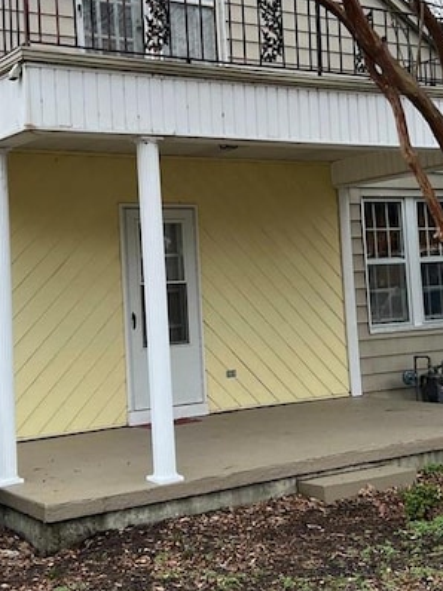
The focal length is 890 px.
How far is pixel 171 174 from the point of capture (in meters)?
9.04

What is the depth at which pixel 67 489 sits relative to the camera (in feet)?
20.1

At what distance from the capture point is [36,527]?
5806 mm

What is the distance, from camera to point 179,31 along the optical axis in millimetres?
8797

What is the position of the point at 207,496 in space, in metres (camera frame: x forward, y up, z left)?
(6.39, -1.41, 0.10)

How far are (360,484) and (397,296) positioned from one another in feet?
14.7

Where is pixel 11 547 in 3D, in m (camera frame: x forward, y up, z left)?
(5.86, -1.61, 1.35)

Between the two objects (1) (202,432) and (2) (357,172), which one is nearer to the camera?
(1) (202,432)

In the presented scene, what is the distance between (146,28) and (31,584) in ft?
16.7

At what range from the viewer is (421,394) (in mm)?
10558

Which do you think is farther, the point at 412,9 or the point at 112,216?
the point at 112,216

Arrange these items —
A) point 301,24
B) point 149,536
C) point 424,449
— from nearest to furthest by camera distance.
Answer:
point 149,536 → point 424,449 → point 301,24

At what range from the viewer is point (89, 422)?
8519 millimetres

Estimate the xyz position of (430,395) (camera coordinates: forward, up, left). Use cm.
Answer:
(1047, -116, -243)

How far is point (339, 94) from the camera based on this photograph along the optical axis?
305 inches

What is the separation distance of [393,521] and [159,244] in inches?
99.2

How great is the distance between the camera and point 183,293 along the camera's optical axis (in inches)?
360

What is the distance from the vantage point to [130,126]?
6.49m

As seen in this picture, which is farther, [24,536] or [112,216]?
[112,216]

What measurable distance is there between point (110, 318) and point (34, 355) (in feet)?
2.77

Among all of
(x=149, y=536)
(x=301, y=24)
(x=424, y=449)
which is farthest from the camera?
(x=301, y=24)

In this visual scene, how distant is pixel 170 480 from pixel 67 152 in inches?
136

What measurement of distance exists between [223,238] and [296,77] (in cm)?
244
